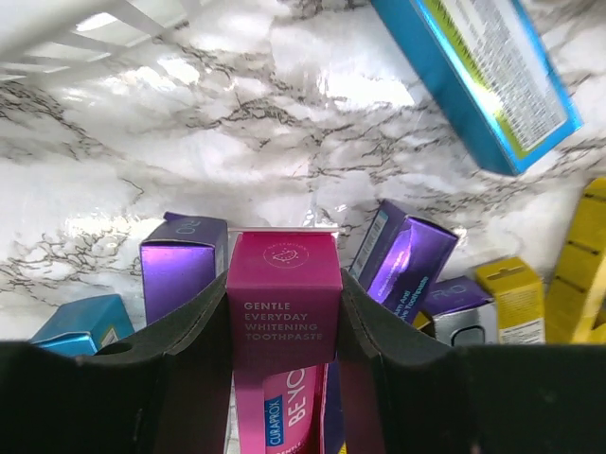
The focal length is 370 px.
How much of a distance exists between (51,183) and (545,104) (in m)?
0.300

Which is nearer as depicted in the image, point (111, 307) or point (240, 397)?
point (240, 397)

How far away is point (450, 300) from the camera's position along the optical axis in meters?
0.261

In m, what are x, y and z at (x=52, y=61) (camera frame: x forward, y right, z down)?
(0.206, -0.142, -0.096)

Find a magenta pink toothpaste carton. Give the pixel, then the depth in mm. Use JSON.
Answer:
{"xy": [284, 284], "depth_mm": 113}

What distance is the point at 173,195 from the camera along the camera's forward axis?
0.240m

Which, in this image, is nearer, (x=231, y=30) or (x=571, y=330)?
(x=231, y=30)

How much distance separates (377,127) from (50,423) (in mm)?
237

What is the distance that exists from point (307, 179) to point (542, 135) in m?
0.144

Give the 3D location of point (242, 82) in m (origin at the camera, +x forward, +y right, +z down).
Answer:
(0.225, -0.038, -0.091)

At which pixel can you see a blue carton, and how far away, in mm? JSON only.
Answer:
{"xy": [478, 71], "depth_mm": 201}

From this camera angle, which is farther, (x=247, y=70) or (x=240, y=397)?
(x=247, y=70)

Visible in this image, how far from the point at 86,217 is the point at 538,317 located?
12.65 inches

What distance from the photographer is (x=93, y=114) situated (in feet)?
0.718

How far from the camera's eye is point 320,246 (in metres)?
0.132

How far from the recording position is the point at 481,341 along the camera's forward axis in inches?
10.24

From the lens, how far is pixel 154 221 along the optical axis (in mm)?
244

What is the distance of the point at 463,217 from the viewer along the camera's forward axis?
27.4 centimetres

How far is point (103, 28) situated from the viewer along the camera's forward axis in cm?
20.1
